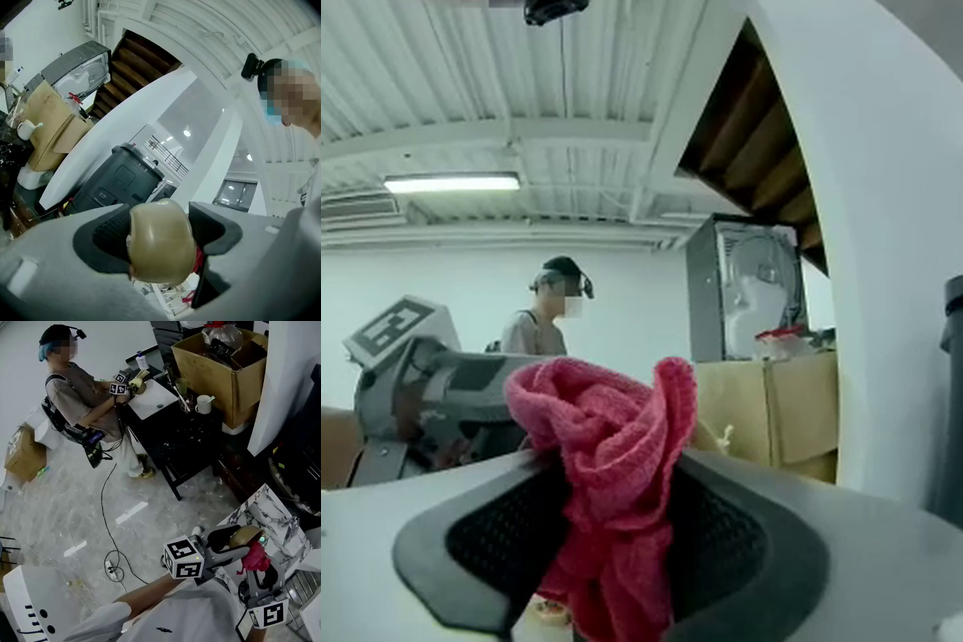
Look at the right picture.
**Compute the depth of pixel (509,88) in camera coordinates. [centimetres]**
The depth is 152 cm.

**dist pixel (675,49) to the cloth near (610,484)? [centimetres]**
Around 184 cm, point to point.

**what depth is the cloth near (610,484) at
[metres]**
The depth is 0.08 m.

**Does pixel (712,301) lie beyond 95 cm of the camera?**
Yep

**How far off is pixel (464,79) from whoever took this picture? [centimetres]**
Estimated at 138 cm.

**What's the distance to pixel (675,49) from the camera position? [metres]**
That's 1.19 m.

